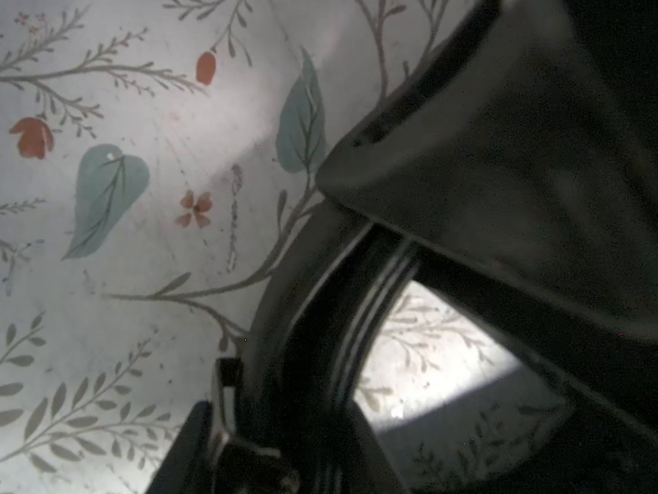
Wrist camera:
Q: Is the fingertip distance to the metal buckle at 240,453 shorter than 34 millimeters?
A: yes
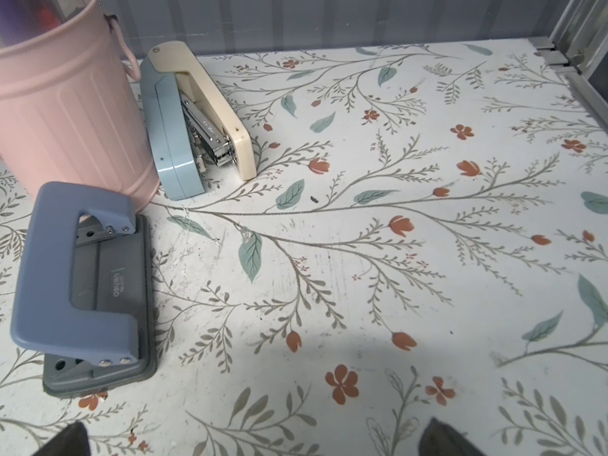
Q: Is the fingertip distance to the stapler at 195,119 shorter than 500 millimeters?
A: yes
